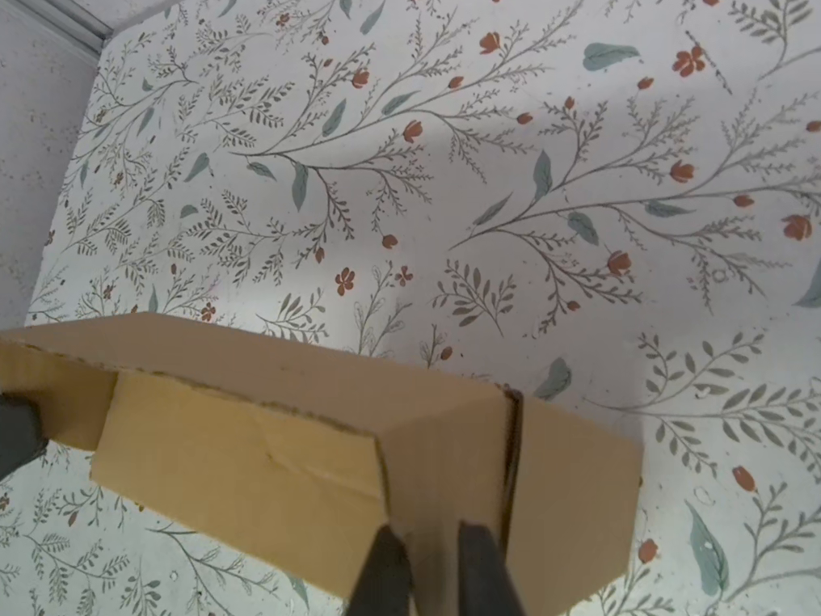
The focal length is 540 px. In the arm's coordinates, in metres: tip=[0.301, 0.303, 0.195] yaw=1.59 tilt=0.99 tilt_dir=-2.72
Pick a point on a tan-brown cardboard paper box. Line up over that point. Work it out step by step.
Tan-brown cardboard paper box: at (438, 465)
Going straight down, the gripper lands at: (531, 547)
Offset right in the image ≈ 0.001 m
Offset up in the image ≈ 0.014 m
Image right, in the arm's axes = (cos(yaw), sin(yaw)) = (cos(1.59), sin(1.59)) = (-0.019, 1.000)
Image up, in the arm's axes = (-sin(yaw), cos(yaw)) = (-1.000, -0.019)
Move = offset right × image right + offset up × image up = 0.001 × (-0.019, 1.000) + 0.014 × (-1.000, -0.019) = (-0.014, 0.001) m
New position = tip + move = (0.301, 0.303) + (-0.014, 0.001) = (0.287, 0.304) m
Length of the move = √((-0.014)² + 0.001²) = 0.014 m
Already lined up (within 0.02 m)? 0.014 < 0.02, so yes
